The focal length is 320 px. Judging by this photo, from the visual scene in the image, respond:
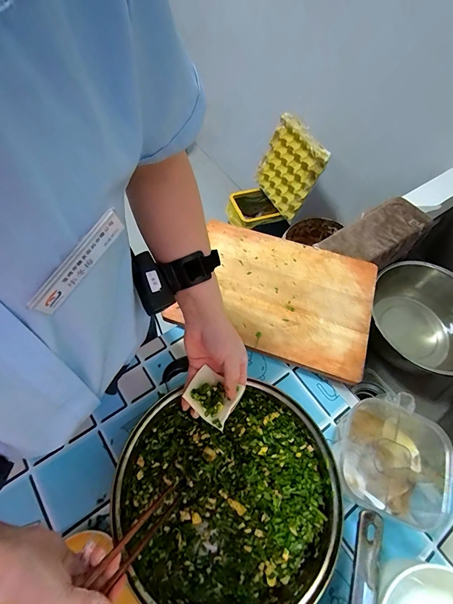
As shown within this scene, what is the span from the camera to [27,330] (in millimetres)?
197

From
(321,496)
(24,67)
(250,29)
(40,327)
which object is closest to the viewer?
(24,67)

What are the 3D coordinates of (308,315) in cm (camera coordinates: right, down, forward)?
(14.5, 2.5, 56.7)

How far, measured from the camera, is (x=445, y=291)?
2.622ft

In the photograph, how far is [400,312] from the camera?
2.811 ft

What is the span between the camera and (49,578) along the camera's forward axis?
0.279 meters

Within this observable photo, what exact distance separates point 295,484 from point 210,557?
146mm

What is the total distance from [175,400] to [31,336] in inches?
11.06

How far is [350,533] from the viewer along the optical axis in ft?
1.440

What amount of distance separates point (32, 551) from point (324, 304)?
0.509 meters

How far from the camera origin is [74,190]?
0.599ft

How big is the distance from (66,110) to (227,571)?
1.635 feet

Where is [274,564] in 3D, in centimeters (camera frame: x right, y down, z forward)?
(5.7, 31.6, 38.5)

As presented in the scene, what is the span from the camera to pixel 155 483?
412 mm

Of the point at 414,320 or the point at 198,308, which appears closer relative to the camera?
the point at 198,308

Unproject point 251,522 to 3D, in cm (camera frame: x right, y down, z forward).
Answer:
(3.2, 28.2, 40.9)

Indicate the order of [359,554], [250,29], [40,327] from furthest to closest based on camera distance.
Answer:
[250,29] > [359,554] > [40,327]

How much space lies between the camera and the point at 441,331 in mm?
798

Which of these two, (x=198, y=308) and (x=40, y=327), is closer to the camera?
(x=40, y=327)

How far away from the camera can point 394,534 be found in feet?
1.489

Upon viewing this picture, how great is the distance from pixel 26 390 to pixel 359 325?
504 mm

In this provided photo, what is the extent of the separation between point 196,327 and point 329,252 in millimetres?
364

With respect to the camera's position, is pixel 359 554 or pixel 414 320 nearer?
pixel 359 554
